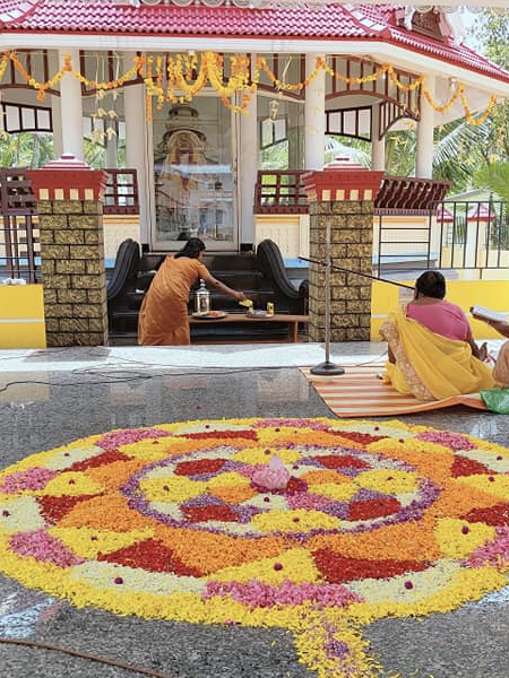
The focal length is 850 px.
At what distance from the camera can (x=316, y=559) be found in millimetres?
3054

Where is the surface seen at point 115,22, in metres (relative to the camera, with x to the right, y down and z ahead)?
(-1.86, -4.24, 11.83)

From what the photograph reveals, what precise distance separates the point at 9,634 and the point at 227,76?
11.8 meters

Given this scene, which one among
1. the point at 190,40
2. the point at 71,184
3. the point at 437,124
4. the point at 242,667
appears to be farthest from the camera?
the point at 437,124

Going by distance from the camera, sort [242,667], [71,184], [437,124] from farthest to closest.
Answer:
[437,124] → [71,184] → [242,667]

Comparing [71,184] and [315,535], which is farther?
[71,184]

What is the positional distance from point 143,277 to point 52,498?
8.20 meters

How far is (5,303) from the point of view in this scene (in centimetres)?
867

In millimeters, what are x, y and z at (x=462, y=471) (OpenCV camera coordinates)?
(1012, 649, 4115)

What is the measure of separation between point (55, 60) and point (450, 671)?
12.3m

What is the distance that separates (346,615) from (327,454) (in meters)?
1.83

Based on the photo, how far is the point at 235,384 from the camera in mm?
6389

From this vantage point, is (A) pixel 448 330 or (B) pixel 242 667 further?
(A) pixel 448 330

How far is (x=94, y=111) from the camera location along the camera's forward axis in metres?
14.5

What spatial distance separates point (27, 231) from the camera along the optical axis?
31.3ft

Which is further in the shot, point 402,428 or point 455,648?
point 402,428

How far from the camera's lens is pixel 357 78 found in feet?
44.4

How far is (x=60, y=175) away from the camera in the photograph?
326 inches

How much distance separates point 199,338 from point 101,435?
5342 millimetres

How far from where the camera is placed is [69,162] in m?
8.42

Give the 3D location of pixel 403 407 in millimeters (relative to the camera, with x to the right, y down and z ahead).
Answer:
(964, 445, 5505)

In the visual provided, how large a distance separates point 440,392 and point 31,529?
314cm

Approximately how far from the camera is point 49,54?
1288cm
